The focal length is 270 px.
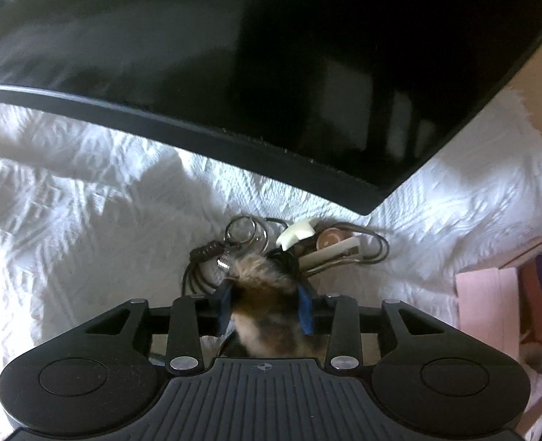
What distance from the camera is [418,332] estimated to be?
2.82 inches

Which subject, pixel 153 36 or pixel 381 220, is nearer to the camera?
pixel 153 36

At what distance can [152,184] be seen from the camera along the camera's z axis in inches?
5.86

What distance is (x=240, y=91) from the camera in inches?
2.71

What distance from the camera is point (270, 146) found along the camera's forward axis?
0.086 metres

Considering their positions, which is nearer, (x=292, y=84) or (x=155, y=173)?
(x=292, y=84)

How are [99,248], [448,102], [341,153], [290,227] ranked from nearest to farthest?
1. [448,102]
2. [341,153]
3. [99,248]
4. [290,227]

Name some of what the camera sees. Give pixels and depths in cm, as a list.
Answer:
- white textured cloth (99,204): 13.0 cm
- brown furry pom-pom keychain (267,306): 12.8 cm
- white charm (296,235): 16.2 cm
- pink box (481,306): 17.1 cm
- large black screen (263,69): 6.1 cm

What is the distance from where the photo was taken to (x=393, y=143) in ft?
0.233

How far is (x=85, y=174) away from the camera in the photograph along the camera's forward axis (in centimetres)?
13.6

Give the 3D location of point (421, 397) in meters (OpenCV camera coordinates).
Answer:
(0.034, 0.041, 0.045)

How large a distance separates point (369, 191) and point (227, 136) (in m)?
0.053

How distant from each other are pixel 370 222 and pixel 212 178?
10.7 cm

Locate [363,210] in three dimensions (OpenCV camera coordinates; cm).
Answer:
(3.7, -0.4, 10.2)

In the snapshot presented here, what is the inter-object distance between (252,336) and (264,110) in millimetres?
106

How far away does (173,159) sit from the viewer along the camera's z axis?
0.155m

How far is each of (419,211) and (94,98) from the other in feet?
0.675

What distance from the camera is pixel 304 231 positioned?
0.161 meters
